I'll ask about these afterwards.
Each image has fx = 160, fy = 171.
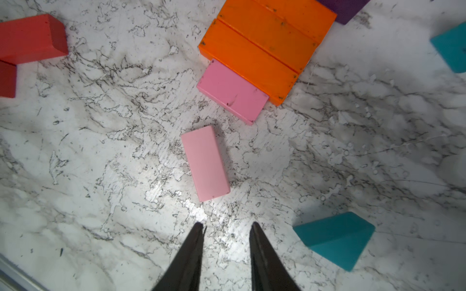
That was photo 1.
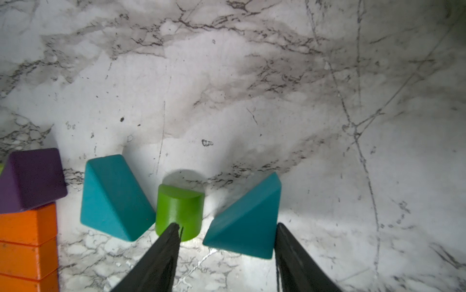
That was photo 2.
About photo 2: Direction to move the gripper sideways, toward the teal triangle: left.
